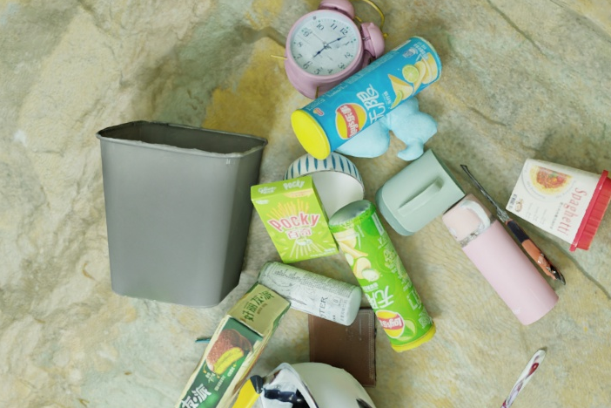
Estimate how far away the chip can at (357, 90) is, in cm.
105.8
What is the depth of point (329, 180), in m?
1.088
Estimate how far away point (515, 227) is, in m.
1.105
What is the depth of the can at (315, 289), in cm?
115.1
